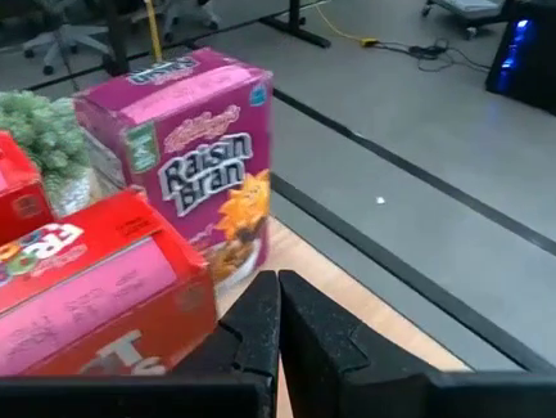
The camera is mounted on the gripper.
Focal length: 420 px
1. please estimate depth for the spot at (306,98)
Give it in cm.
244.0 cm.
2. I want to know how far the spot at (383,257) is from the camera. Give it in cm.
155.4 cm.
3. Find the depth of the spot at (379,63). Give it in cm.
279.8 cm.
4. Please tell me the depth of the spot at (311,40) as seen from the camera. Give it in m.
3.044 m.
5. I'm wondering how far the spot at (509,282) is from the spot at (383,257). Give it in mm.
417 mm.
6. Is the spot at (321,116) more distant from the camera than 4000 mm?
No.
